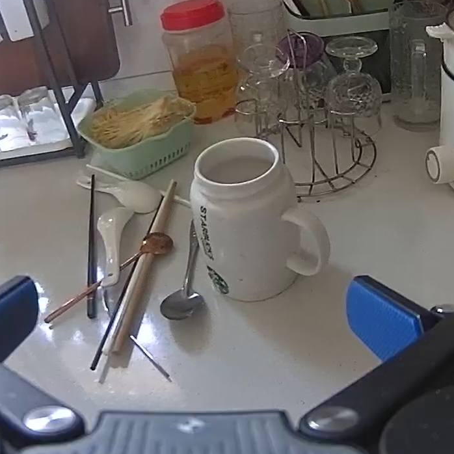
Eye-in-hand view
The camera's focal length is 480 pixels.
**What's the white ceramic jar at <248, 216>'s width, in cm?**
8.9 cm

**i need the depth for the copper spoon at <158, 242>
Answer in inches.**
19.6 in

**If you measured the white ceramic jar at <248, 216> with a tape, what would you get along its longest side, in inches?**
5.6 in

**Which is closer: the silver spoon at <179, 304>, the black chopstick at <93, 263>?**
the silver spoon

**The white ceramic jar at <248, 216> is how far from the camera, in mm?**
367 mm

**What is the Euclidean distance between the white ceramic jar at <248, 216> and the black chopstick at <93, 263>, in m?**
0.213 m

